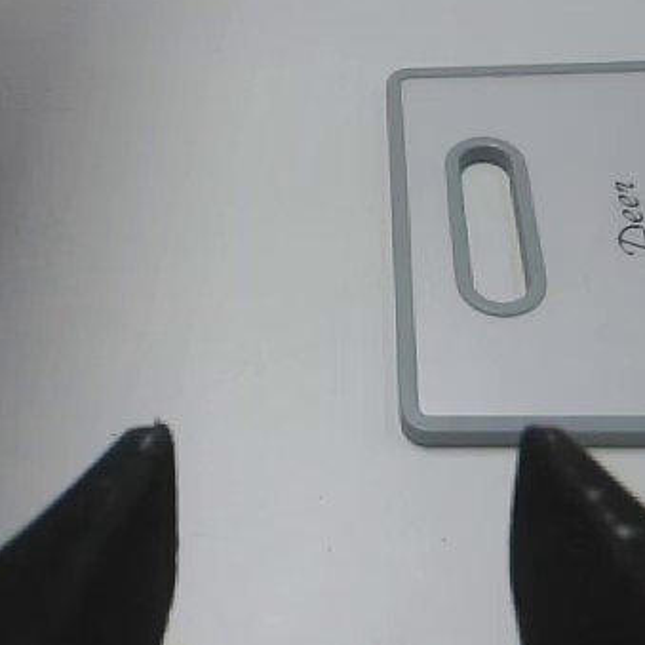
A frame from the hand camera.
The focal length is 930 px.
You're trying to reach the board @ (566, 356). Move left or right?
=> Horizontally, the board @ (566, 356) is offset from the gripper to the right.
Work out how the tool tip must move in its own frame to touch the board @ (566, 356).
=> Using the gripper's own axes, the move from the fingertips to the board @ (566, 356) is 3.9 inches right, 4.4 inches down and 10.2 inches forward.
